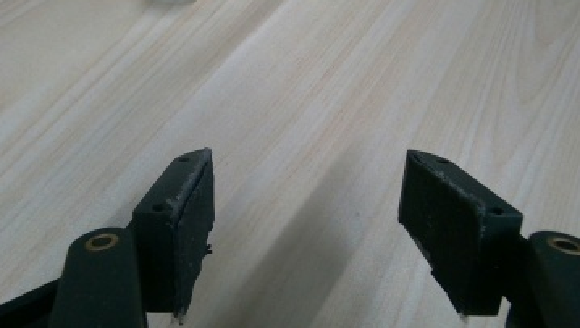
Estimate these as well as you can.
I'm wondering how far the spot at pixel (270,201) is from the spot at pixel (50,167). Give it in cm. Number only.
7.7
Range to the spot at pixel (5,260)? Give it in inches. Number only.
4.1
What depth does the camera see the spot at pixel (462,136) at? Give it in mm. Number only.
155
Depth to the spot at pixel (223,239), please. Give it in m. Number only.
0.120
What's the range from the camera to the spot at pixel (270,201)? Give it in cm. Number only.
12.8
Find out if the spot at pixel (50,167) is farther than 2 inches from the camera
yes
